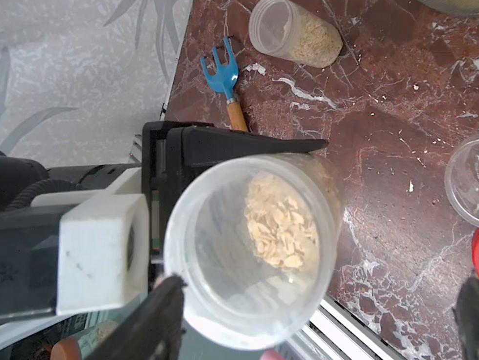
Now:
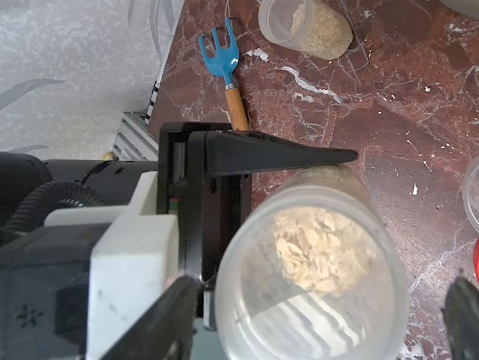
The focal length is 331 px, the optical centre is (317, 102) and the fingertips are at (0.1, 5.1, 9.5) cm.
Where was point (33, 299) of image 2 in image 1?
[10, 259]
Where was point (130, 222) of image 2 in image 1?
[102, 199]
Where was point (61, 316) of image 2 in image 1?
[35, 273]
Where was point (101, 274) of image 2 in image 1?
[68, 237]
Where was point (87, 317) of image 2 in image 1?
[57, 274]
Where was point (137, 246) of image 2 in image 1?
[101, 213]
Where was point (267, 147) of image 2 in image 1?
[238, 138]
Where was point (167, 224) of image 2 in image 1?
[133, 199]
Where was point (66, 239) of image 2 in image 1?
[43, 210]
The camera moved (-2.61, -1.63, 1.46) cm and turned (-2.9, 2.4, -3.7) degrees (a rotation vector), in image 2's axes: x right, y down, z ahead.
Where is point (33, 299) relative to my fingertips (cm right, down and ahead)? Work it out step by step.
Match in image 1: (10, 259)
Lens distortion: small
Corrected for the turn = (10, 259) rotated by (2.9, -2.4, 3.7) degrees = (-19, 224)
Disparity in y = 224 - 299 = -75 px
Pixels from centre = 224 - 102 = 122 px
Depth = (focal length · move down - pixels from centre · move ahead) / disparity = (331 · (-1.63) - 122 · 1.46) / (-75) = (-539.53 - 178.12) / (-75) = -717.65 / (-75) = 9.6 cm
Right of the camera ≈ -8.3 cm
Down from the camera ≈ 5.3 cm
From the fingertips = (right, down, depth) - fingertips = (-8.3, 5.3, 9.6) - (0.1, 5.1, 9.5) = (-8.4, 0.2, 0.1) cm
If I closed now, would that point be between the fingertips? no
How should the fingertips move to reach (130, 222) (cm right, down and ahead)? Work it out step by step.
Match in image 1: (102, 199)
Lens distortion: small
Corrected for the turn = (102, 199) rotated by (2.9, -2.4, 3.7) degrees = (79, 169)
Disparity in y = 169 - 222 = -53 px
Pixels from centre = 169 - 102 = 67 px
Depth = (focal length · move down - pixels from centre · move ahead) / disparity = (331 · (-1.63) - 67 · 1.46) / (-53) = (-539.53 - 97.82) / (-53) = -637.35 / (-53) = 12.0 cm
Right of the camera ≈ -6.8 cm
Down from the camera ≈ 4.0 cm
From the fingertips = (right, down, depth) - fingertips = (-6.8, 4.0, 12.0) - (0.1, 5.1, 9.5) = (-6.9, -1.1, 2.5) cm
If I closed now, would that point be between the fingertips? no
